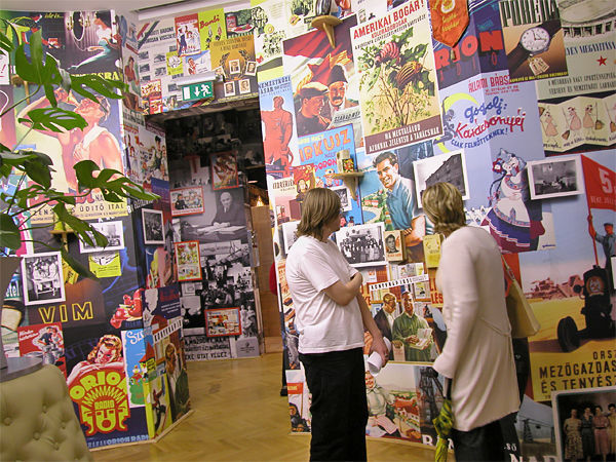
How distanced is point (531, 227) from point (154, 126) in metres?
3.92

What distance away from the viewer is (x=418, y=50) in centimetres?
339

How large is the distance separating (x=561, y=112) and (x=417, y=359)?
1901 mm

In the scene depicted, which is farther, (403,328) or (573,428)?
(403,328)

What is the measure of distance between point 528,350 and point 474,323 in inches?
51.9

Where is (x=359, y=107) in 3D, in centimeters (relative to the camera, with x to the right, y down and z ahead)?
(41, -97, 379)

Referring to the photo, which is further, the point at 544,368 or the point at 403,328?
the point at 403,328

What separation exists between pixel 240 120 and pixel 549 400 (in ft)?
19.3

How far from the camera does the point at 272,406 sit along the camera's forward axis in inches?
196

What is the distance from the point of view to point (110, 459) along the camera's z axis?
158 inches

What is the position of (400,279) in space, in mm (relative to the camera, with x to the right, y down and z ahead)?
(687, 360, 3576)

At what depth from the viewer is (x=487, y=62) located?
2.99 metres

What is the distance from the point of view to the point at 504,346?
6.28 feet

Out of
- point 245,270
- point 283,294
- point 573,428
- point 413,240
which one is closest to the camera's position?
point 573,428

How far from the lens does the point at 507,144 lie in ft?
9.72

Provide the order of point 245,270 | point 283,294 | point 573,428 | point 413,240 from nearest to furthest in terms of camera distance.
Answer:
point 573,428 < point 413,240 < point 283,294 < point 245,270

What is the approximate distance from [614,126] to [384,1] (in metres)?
1.82

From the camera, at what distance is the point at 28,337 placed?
14.1 ft

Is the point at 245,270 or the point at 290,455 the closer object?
the point at 290,455

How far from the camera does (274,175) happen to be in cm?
427

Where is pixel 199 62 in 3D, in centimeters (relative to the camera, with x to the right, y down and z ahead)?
(-118, -185, 529)

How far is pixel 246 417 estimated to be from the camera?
4719mm

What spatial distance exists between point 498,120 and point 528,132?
19 centimetres
